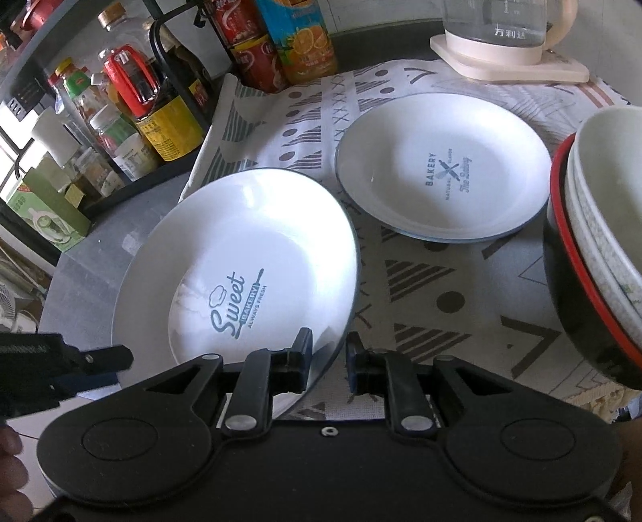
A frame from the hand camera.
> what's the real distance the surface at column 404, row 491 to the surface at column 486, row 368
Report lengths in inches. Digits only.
5.7
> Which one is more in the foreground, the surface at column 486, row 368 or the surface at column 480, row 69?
surface at column 486, row 368
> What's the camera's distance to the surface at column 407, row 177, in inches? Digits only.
9.2
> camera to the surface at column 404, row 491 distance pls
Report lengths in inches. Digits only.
1.5
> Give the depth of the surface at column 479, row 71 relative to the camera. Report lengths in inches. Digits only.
10.6
